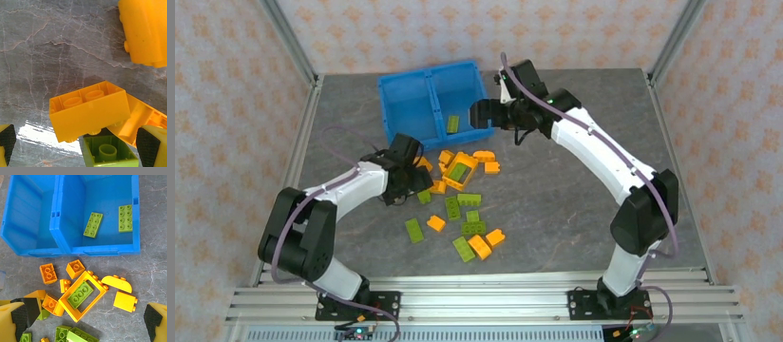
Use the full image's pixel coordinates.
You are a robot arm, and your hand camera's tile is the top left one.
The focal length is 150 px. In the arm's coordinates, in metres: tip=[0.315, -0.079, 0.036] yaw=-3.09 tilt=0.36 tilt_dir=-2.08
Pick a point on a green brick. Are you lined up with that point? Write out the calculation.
Green brick: at (108, 152)
Where the gripper would land: (76, 131)
Error right in the image ≈ 0.028 m
Error up in the image ≈ -0.027 m
Image right, in the arm's axes = (cos(yaw), sin(yaw)) = (cos(-3.09), sin(-3.09)) = (-0.999, -0.052)
Image up, in the arm's axes = (-sin(yaw), cos(yaw)) = (0.052, -0.999)
Move = error right × image right + error up × image up = 0.028 × (-0.999, -0.052) + (-0.027) × (0.052, -0.999) = (-0.029, 0.026) m
Goal = tip + move = (0.315, -0.079) + (-0.029, 0.026) = (0.286, -0.053) m
Distance to move = √((-0.029)² + 0.026²) = 0.039 m
Lined up (within 0.02 m)? 0.039 ≥ 0.02, so no
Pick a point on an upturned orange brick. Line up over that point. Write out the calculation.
Upturned orange brick: at (89, 112)
Where the gripper would land: (76, 131)
Error right in the image ≈ 0.007 m
Error up in the image ≈ 0.015 m
Image right, in the arm's axes = (cos(yaw), sin(yaw)) = (cos(-3.09), sin(-3.09)) = (-0.999, -0.052)
Image up, in the arm's axes = (-sin(yaw), cos(yaw)) = (0.052, -0.999)
Move = error right × image right + error up × image up = 0.007 × (-0.999, -0.052) + 0.015 × (0.052, -0.999) = (-0.006, -0.015) m
Goal = tip + move = (0.315, -0.079) + (-0.006, -0.015) = (0.309, -0.094) m
Distance to move = √((-0.006)² + (-0.015)²) = 0.016 m
Lined up before the move (within 0.02 m)? 0.016 < 0.02, so yes
